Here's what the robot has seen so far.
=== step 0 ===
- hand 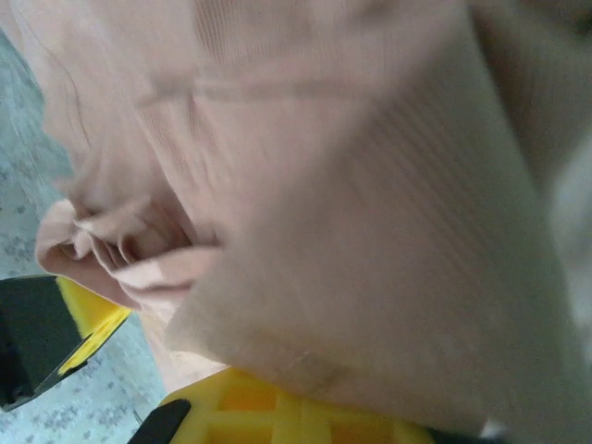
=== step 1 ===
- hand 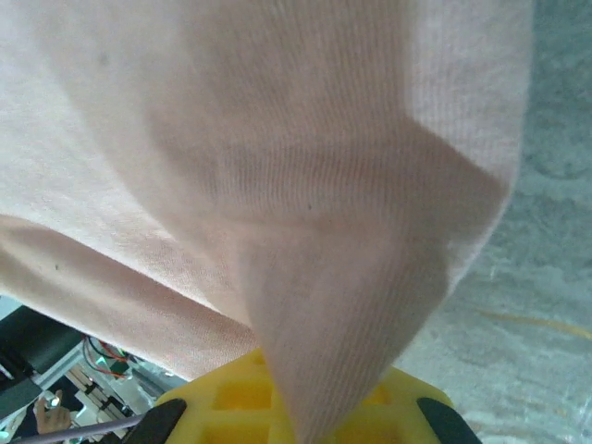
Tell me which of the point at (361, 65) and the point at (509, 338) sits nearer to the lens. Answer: the point at (361, 65)
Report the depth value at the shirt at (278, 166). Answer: 3.1 in
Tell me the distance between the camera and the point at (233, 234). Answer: 3.8 in
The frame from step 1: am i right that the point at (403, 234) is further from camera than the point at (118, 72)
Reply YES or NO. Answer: NO
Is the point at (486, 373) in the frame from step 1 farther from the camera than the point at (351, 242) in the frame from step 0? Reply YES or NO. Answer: YES
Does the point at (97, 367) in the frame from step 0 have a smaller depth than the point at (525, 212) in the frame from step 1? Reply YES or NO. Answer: NO
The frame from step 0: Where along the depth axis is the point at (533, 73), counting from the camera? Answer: 2.0 in
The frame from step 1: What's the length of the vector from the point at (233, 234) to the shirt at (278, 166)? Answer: 1.0 in
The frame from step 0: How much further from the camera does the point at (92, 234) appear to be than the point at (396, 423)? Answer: 3.4 in
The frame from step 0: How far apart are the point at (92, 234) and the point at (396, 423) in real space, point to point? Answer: 5.3 in
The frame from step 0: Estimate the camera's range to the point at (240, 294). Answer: 3.3 in
